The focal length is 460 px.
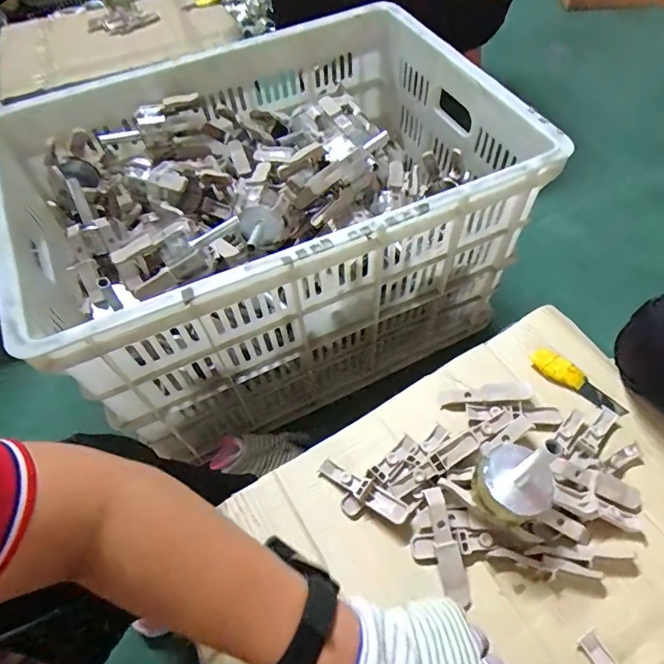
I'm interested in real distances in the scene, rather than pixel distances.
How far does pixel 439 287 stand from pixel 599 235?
0.60 metres

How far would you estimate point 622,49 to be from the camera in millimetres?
1342

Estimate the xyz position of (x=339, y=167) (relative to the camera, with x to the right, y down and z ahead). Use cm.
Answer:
(1.1, -21.2, 59.3)

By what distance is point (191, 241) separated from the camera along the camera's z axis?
59.6 cm

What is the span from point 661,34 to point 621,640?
1610 mm

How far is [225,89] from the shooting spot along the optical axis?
0.81 m

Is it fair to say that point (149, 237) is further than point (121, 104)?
No

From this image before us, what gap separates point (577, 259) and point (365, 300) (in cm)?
66.3

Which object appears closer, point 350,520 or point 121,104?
point 350,520

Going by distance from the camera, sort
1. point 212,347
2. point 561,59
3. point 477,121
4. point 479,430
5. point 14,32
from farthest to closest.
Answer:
point 561,59
point 14,32
point 477,121
point 212,347
point 479,430

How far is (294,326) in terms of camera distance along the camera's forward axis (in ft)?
2.06

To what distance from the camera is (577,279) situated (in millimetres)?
1025

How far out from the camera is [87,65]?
0.92m

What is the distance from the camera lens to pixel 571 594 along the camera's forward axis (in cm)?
40.1

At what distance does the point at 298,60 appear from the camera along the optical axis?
797 millimetres

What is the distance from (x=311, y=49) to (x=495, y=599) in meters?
0.84

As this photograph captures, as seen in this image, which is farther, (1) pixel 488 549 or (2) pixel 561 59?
(2) pixel 561 59

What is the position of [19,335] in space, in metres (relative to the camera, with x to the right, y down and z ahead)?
(-0.294, 0.003, 0.445)

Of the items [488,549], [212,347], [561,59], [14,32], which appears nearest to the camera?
[488,549]

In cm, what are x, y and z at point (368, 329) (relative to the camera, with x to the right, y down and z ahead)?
(5.7, -0.3, 71.2)

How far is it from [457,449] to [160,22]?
1134mm

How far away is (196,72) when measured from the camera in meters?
0.71

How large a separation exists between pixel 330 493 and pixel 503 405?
0.21 m
